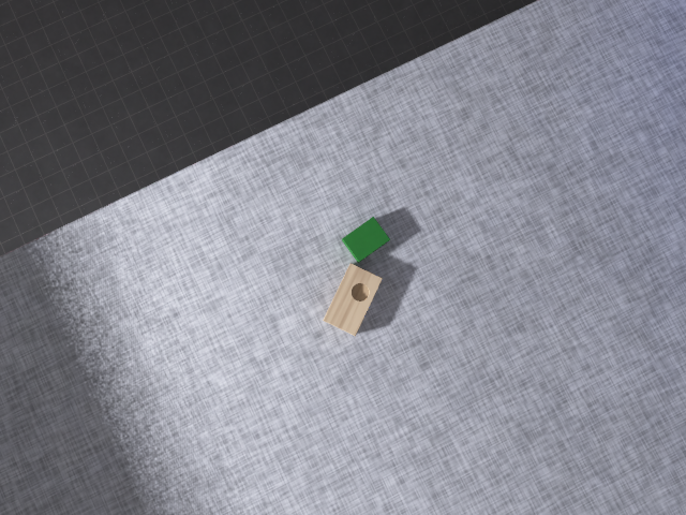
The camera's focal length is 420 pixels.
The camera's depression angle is 86°.
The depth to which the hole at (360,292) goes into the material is 0.6 centimetres.
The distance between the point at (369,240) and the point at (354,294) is 5.6 centimetres.
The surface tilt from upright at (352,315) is 90°.
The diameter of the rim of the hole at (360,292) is 1.8 centimetres.
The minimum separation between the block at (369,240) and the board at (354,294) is 0.4 centimetres.
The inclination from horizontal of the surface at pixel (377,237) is 0°.
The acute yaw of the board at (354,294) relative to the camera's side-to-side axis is 64°.
